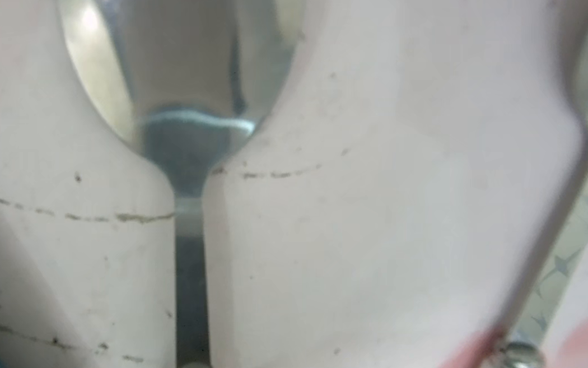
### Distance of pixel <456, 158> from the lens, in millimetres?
80

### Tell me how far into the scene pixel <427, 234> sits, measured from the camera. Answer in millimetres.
84

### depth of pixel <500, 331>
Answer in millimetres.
96

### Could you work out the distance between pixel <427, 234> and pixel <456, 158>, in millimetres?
15

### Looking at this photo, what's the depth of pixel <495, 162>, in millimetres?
82

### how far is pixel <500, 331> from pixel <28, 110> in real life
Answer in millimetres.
107

